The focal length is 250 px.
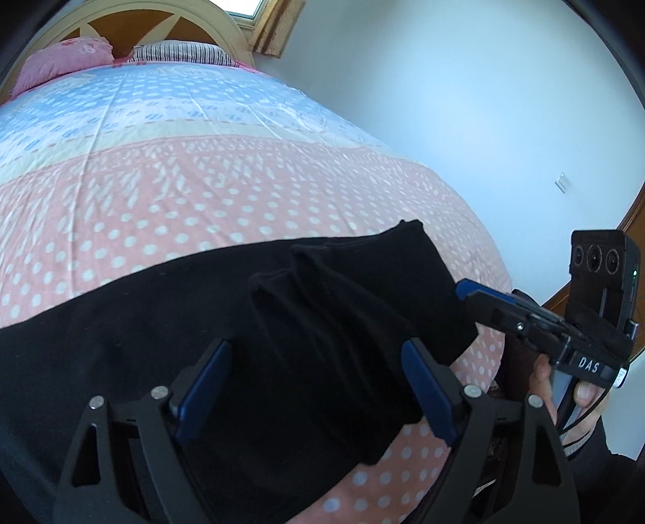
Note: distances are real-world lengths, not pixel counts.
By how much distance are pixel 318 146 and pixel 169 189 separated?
0.969 feet

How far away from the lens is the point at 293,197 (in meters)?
0.234

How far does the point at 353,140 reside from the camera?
1.717 feet

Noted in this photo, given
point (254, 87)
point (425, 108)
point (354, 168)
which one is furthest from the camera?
point (425, 108)

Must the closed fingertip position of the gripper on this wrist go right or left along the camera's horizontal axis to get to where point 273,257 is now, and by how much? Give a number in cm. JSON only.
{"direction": "left", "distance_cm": 2.6}

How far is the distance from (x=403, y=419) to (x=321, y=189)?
0.238 m

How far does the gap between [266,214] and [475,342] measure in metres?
0.262

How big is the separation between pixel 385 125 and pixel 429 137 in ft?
1.085

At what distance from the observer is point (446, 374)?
0.078 metres

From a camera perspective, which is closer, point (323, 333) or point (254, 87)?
point (323, 333)

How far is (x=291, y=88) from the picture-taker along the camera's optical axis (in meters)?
0.889

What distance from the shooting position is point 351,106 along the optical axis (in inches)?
59.14

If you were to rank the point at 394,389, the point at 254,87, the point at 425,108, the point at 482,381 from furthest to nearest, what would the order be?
the point at 425,108 > the point at 254,87 > the point at 482,381 > the point at 394,389

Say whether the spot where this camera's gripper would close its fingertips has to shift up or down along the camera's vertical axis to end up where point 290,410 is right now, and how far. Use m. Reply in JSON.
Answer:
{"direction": "down", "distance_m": 0.032}

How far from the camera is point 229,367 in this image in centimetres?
10.4

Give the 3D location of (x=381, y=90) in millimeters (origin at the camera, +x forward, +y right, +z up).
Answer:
(1290, 456, 1256)

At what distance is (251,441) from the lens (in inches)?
3.67

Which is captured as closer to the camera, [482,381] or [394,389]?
[394,389]

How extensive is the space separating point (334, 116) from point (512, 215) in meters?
1.054

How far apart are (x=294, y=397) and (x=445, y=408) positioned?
2.93 inches

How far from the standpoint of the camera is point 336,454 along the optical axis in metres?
0.104

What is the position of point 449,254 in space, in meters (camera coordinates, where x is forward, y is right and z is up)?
(0.299, 0.183, 0.028)

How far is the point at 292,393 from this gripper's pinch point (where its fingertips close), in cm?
3.2

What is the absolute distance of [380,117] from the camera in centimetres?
137.9

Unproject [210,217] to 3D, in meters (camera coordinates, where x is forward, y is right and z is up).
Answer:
(0.177, -0.082, 0.045)

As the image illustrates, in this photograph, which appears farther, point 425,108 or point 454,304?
point 425,108

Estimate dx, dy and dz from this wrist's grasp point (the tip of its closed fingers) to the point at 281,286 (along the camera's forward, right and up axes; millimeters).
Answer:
(1, -18, 29)
